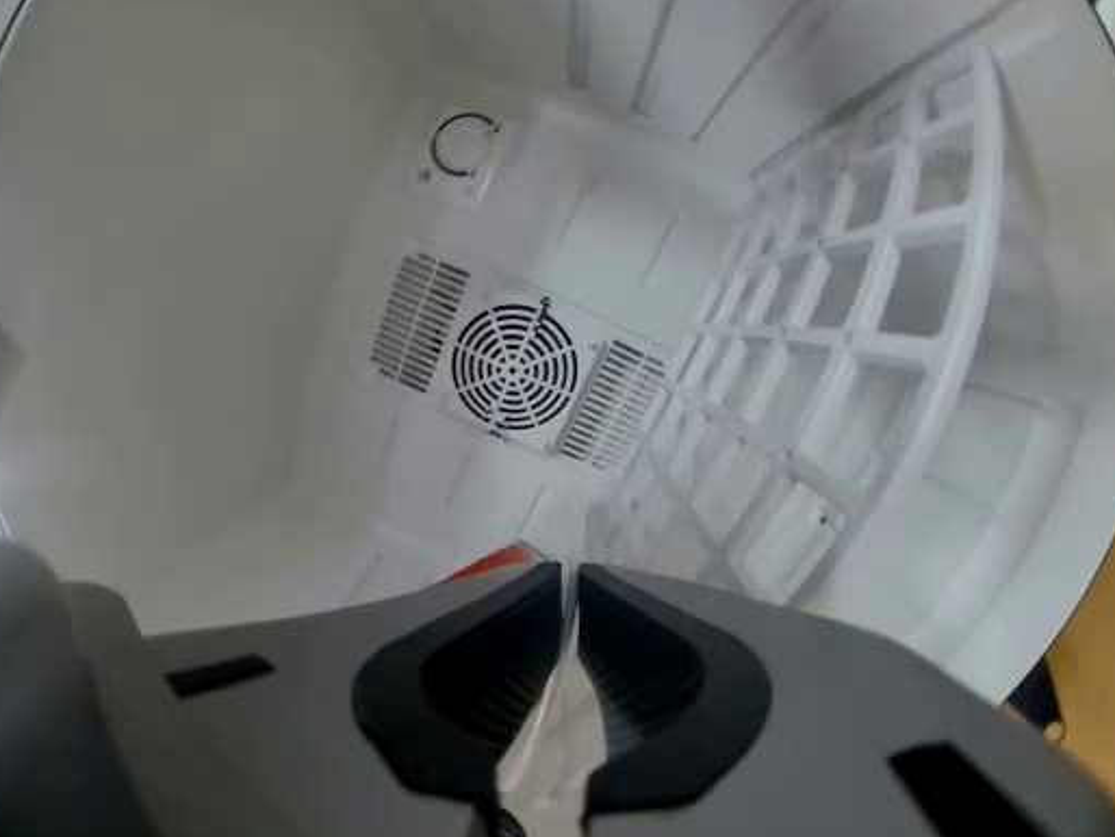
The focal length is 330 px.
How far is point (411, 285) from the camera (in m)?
0.193
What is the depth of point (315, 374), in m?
0.205
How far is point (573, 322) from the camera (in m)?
0.199
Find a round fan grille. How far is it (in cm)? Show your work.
Location: (513, 356)
Opposite edges: (486, 310), (544, 426)
Size in the image = √((544 - 486)² + (426 - 310)²) = 130 px
Physical size ≈ 8.3 cm
Depth = focal length × physical size / size in the image = 330 × 8.3 / 130 = 21.1 cm
